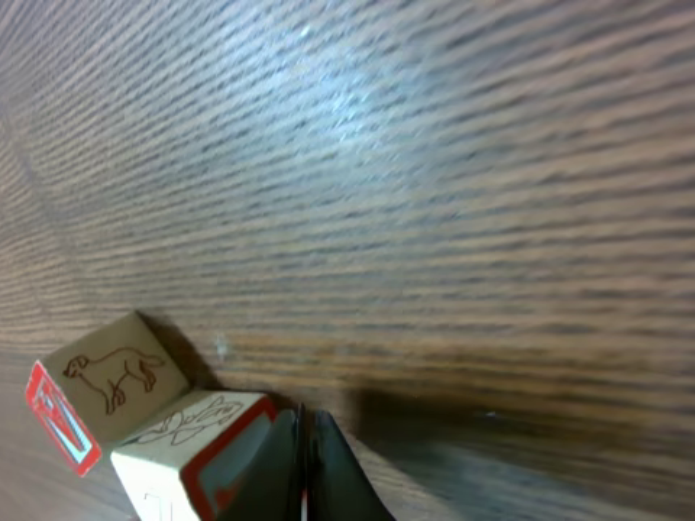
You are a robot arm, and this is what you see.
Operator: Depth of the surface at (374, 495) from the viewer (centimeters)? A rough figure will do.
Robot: 6 cm.
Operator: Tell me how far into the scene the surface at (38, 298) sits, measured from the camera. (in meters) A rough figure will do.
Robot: 0.17 m.
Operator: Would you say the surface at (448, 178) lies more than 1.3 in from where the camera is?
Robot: Yes.
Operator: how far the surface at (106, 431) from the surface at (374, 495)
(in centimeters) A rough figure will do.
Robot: 8 cm.
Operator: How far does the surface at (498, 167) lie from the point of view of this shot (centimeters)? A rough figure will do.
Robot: 7 cm.
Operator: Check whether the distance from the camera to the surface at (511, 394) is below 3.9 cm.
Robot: No.
